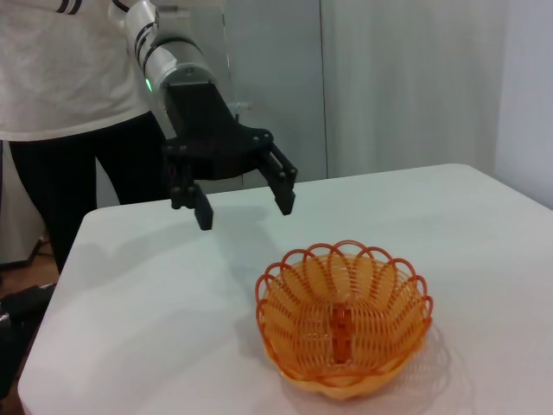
From the camera's viewpoint, is the surface at 261,54 closer in than the surface at 256,199? Answer in JSON.
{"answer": false}
Find the depth of the surface at 17,264. Use cm. Answer in JSON.
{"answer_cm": 215.6}
I'd like the distance from the camera to the surface at 192,351. Use cm. Answer in JSON.
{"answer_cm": 44.7}
How far is the surface at 401,29 from where the picture was taken? Use cm. Answer in JSON.
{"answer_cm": 127.7}
Estimate the distance between the camera and the surface at 320,303. Use cm. Answer in JSON.
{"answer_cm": 46.8}
